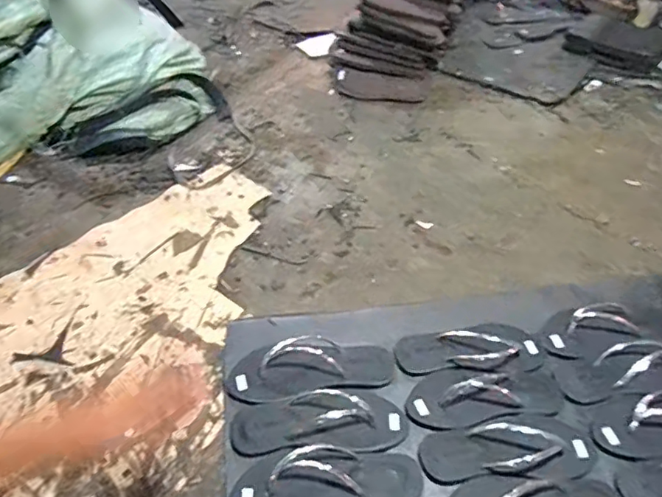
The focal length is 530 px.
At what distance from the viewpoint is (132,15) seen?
157.7 cm

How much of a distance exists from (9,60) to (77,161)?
28.2 centimetres

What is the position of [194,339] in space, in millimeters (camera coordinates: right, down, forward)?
(-221, 148, 867)

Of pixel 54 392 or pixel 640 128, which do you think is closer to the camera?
pixel 54 392

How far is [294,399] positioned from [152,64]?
1017 millimetres

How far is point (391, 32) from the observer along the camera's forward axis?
1492 mm

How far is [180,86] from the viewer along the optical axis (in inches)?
53.94

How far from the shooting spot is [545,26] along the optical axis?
5.621 feet

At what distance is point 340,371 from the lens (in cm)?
81.3

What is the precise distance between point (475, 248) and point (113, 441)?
716mm

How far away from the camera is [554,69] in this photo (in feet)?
5.111

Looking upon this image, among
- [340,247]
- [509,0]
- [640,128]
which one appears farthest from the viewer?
[509,0]

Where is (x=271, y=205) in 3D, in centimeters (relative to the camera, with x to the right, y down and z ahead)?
(-12.5, -9.1, 112.6)

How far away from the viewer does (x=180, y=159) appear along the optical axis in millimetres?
1228

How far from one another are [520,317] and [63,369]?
746mm

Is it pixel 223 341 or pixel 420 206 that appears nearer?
pixel 223 341

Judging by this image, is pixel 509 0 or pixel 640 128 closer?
pixel 640 128

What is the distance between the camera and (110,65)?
4.313 feet

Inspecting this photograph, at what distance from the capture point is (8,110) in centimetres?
117.6

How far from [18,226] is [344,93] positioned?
860mm

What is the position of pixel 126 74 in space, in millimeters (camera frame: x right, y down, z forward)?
(-505, -429, 1315)

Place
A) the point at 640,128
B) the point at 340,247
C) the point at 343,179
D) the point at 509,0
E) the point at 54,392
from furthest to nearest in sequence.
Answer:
1. the point at 509,0
2. the point at 640,128
3. the point at 343,179
4. the point at 340,247
5. the point at 54,392

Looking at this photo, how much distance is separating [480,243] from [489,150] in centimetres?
32.5
